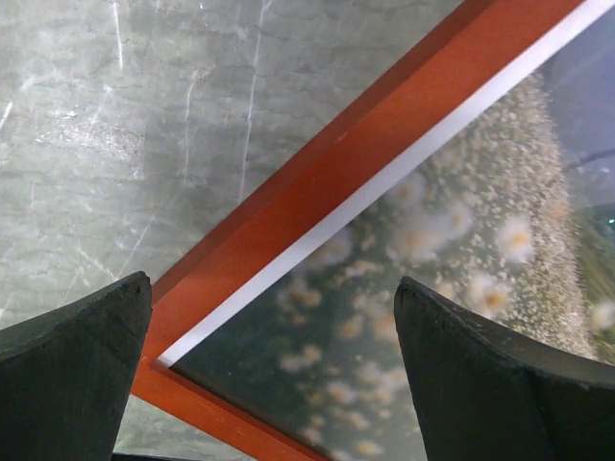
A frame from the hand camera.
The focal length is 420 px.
Tell me how far it is between pixel (13, 155) and pixel (137, 187). Answer in centimeters. Reply in plain English.
approx 5 cm
Taking 10 cm as the threshold, is pixel (518, 136) beyond it from the camera?
Yes.
What's the camera's distance to pixel (137, 187) (centimeters)? Reply in plain English.
16 cm or so.
For this image, determine the depth of pixel (133, 209). Answer in centimeters. Reply in plain English.
17 cm from the camera.
From pixel (425, 359), how far is pixel (133, 209) (centimeters)? Reply in plain English.
Around 13 cm.
